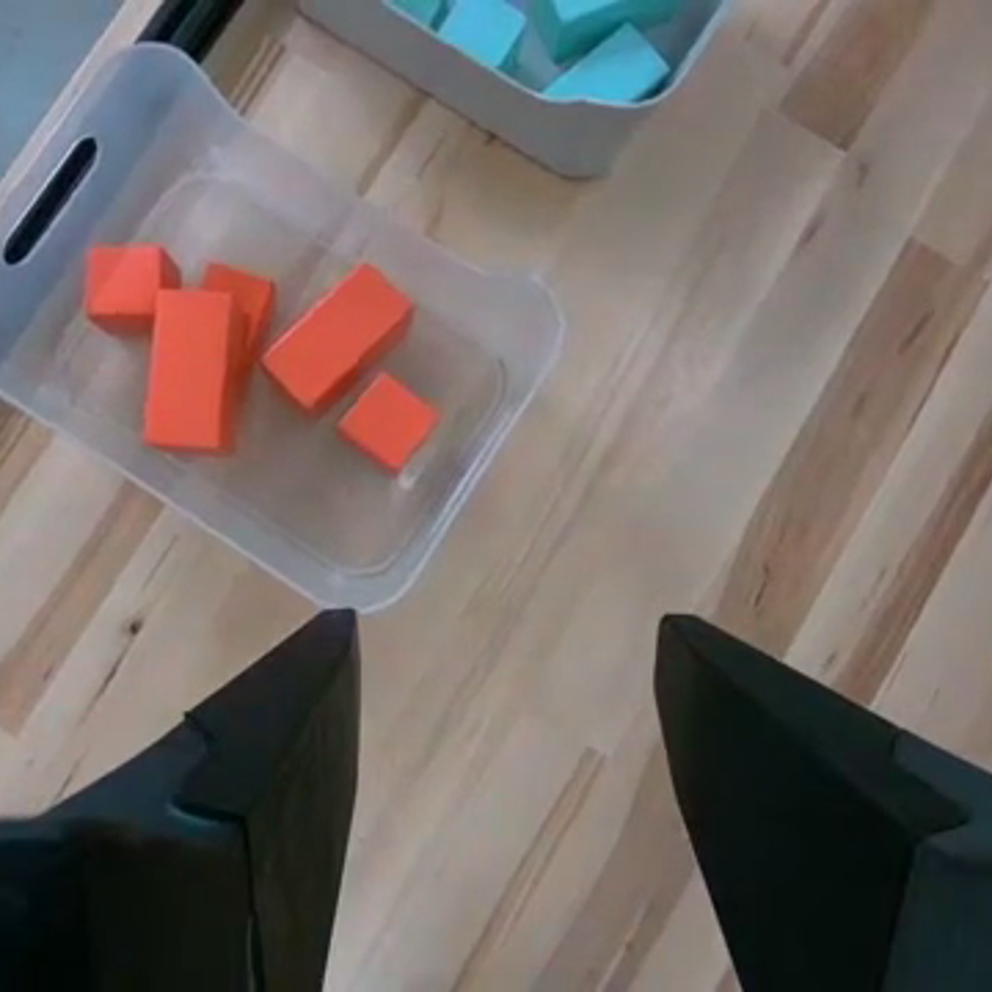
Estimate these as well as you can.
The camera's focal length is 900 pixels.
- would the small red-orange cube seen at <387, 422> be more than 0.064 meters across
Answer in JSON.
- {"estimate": false}
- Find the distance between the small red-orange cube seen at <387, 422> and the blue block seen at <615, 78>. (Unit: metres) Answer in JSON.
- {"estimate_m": 0.179}
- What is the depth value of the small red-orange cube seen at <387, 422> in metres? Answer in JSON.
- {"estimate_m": 0.362}
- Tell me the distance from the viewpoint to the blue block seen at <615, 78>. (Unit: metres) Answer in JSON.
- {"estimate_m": 0.381}
